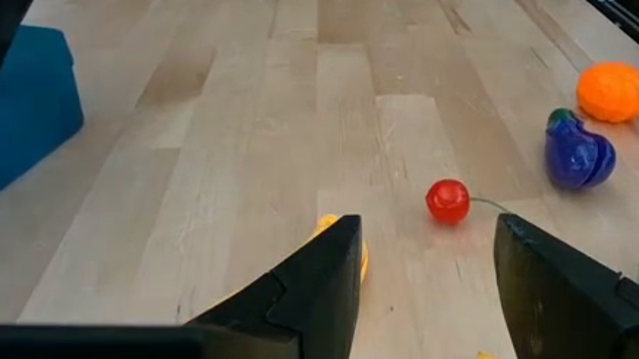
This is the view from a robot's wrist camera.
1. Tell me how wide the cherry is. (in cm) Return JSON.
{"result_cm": 2.4}
